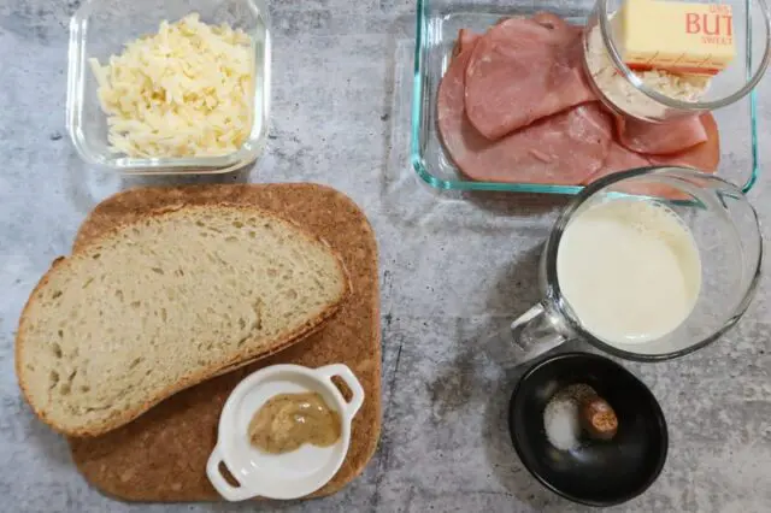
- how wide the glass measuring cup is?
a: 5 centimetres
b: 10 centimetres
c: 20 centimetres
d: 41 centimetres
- b
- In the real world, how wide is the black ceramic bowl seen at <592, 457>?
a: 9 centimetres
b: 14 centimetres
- a
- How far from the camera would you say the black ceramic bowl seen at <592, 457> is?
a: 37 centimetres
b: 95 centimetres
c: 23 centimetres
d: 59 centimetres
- d
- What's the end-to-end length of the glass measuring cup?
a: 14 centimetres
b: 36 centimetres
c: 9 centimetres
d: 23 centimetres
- a
